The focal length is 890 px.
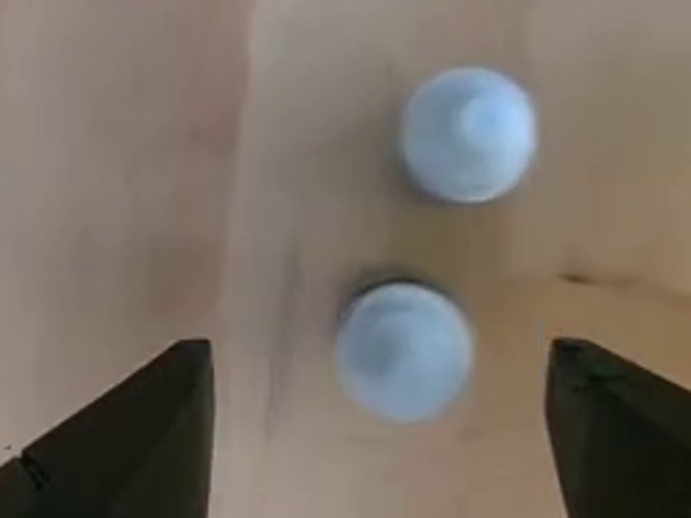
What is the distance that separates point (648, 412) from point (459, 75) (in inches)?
1.87

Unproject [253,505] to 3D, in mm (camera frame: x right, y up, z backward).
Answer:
(-16, -43, -155)

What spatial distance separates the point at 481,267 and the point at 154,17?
0.070 m

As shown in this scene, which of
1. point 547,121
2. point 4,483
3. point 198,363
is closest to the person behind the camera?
point 4,483

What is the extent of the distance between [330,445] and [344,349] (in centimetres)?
4.2

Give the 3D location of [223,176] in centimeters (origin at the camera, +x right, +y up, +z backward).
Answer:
(-2.1, 1.4, -15.1)

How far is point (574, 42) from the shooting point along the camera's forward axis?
148 mm

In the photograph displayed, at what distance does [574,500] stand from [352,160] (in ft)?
0.223

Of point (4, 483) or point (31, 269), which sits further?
point (31, 269)

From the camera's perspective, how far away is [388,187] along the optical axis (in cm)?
15.1

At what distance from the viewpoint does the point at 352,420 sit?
154 millimetres

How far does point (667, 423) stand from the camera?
8.5 cm

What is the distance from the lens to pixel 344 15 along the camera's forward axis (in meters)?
0.149

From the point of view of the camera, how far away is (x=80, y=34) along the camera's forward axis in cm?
15.0

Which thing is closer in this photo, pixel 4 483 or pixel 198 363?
pixel 4 483

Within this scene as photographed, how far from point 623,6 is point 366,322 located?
0.073 m

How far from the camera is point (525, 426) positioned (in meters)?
0.153

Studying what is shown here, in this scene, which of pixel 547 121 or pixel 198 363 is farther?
pixel 547 121

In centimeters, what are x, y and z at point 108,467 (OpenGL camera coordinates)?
(-1.9, -1.7, -7.2)

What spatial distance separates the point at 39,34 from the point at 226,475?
8.3 cm

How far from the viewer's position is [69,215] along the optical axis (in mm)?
153

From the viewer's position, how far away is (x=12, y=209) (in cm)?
15.3

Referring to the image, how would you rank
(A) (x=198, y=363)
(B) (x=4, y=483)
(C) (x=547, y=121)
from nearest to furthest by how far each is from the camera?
(B) (x=4, y=483) < (A) (x=198, y=363) < (C) (x=547, y=121)
